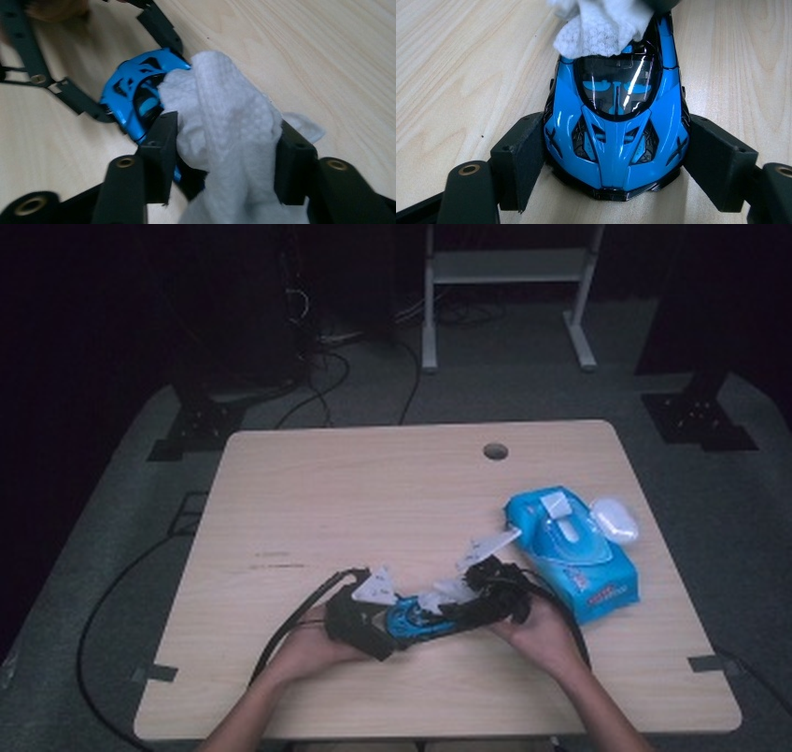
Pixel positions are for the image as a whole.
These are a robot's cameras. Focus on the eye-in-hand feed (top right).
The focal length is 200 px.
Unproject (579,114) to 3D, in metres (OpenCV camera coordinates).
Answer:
(-0.005, 0.001, 0.079)

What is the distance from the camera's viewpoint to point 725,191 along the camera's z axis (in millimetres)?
65

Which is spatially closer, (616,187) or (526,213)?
(616,187)

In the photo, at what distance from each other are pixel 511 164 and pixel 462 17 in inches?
5.92

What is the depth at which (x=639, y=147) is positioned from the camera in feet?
0.243

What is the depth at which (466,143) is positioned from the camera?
110mm

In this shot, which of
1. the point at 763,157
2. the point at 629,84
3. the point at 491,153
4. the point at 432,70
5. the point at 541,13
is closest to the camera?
the point at 491,153

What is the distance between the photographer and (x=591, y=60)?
8.6cm

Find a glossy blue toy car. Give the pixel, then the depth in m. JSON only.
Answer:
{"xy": [615, 136], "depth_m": 0.075}

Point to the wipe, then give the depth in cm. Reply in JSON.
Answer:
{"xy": [602, 22], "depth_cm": 7.3}

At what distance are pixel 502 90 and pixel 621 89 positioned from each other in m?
0.081

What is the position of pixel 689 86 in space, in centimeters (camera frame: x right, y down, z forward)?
(6.0, -1.6, 12.6)

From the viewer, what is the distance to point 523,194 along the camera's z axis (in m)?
0.067

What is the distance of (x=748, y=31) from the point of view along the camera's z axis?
0.147 m

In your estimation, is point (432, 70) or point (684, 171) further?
point (432, 70)

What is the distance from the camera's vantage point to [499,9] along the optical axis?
159 millimetres

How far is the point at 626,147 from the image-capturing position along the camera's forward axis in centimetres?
7.4

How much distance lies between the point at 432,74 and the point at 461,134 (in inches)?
2.08

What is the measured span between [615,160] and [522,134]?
0.034 m
